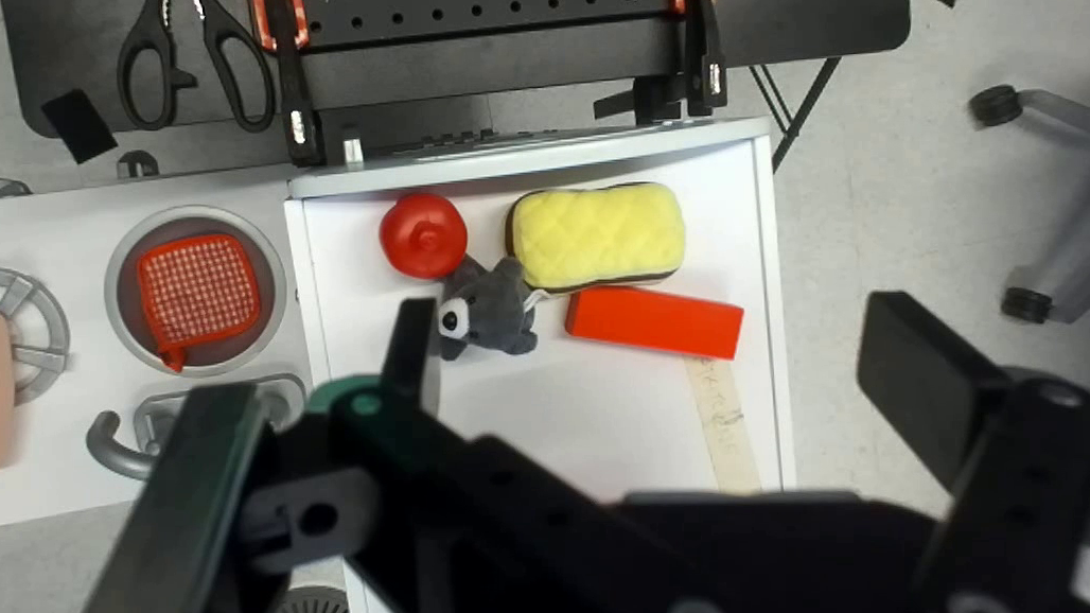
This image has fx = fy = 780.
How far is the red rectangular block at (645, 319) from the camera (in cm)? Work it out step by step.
Real span ≈ 9.3 cm
Edges: (568, 307), (739, 334)
Apparent span = √((739 - 568)² + (334 - 307)²) = 173 px
Distance = focal length × real span / apparent span = 780 × 9.3 / 173 = 41.9 cm
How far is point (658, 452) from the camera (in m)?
0.430
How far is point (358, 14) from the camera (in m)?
0.486
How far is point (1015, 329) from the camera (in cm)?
146.2
